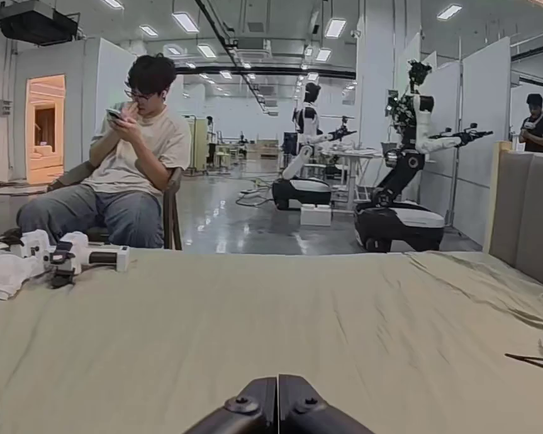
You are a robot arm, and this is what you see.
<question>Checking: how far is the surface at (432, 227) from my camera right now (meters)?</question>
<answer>2.5 m.</answer>
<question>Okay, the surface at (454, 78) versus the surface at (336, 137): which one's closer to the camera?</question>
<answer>The surface at (454, 78).</answer>
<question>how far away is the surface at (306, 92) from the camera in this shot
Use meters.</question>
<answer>4.1 m.</answer>
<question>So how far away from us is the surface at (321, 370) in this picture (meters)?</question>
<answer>0.5 m.</answer>
